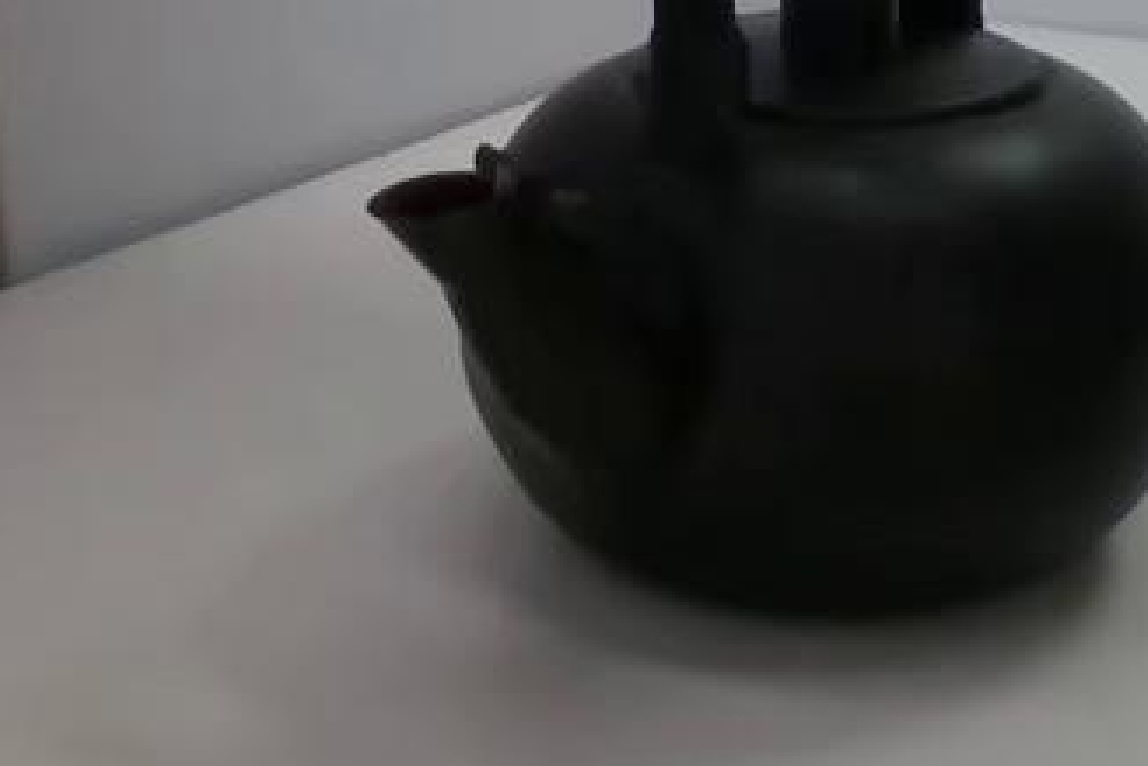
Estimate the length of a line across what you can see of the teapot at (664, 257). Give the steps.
Real size ~ 11.5 cm
Endpoints: (465, 373), (1025, 48)
Size in the image = sqrt((1025 - 465)**2 + (373 - 48)**2) = 647 px
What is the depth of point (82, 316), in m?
0.505
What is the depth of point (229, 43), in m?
0.583
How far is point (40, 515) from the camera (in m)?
0.402
